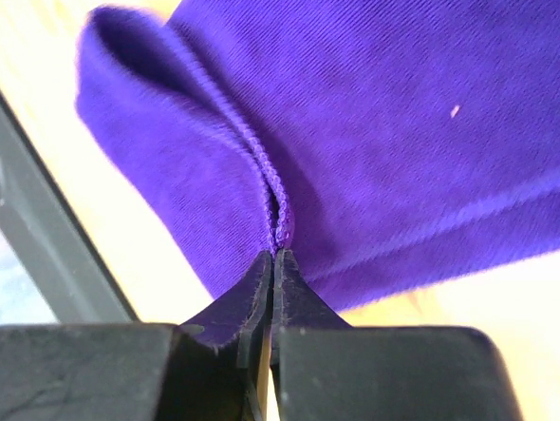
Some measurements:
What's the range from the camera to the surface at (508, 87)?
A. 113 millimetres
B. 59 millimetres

A.

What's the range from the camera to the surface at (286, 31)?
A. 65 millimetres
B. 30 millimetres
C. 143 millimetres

C.

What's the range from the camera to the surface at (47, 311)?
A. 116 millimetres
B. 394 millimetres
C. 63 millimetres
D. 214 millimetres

B.

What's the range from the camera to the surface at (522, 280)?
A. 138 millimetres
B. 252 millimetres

A.

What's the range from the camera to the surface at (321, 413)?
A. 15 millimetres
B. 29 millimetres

B.

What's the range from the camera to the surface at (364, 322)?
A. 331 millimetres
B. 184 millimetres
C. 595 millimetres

B.

